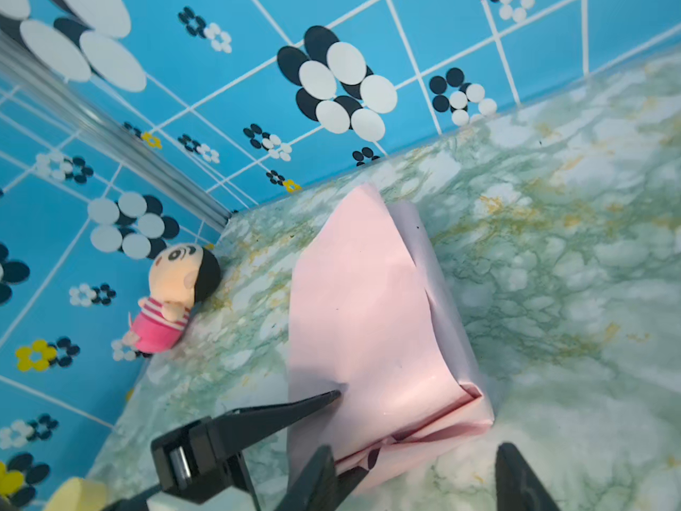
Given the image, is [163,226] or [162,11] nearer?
[162,11]

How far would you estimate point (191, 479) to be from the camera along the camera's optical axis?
20.2 cm

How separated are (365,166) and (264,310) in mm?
263

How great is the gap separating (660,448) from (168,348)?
2.205 feet

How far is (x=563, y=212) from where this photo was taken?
297 millimetres

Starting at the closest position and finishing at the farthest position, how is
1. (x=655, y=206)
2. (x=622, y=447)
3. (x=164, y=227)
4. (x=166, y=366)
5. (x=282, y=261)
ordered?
(x=622, y=447) → (x=655, y=206) → (x=282, y=261) → (x=166, y=366) → (x=164, y=227)

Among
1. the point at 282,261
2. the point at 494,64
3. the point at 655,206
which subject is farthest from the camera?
the point at 282,261

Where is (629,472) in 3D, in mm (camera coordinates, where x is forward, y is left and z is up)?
(178, -167, -118)

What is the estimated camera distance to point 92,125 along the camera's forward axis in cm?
73.5

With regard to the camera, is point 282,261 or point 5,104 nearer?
point 282,261

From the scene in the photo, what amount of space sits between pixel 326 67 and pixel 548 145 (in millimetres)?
313

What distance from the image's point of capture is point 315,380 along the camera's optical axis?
0.281 m

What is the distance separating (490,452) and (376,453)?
8.1 cm

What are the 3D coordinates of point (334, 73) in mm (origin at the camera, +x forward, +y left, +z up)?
(509, 3, 236)

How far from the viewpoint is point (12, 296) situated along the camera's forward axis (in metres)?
0.674

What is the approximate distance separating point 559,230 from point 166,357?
2.110 ft

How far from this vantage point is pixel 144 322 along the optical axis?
2.100 ft

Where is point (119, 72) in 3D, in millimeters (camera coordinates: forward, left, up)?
(640, 337, 269)

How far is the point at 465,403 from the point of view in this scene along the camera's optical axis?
21.3 centimetres

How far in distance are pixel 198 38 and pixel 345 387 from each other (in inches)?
19.78

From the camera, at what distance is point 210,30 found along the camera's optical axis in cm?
52.5

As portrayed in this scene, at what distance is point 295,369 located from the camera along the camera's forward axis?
0.999 ft

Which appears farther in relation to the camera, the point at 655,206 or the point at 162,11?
the point at 162,11
